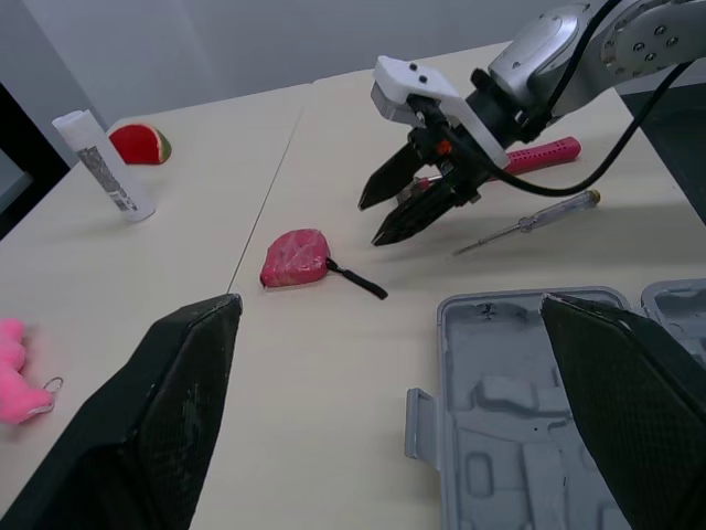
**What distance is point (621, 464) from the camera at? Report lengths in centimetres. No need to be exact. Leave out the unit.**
7

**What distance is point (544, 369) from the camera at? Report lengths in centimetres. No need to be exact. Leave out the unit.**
27

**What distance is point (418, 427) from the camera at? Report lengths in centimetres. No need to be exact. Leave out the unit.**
24

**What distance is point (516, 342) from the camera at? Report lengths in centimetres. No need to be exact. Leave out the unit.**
28

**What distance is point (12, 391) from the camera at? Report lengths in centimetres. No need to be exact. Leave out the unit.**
36

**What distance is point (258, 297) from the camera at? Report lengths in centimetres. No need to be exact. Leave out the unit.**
39

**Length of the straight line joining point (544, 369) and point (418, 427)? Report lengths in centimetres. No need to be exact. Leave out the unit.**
9

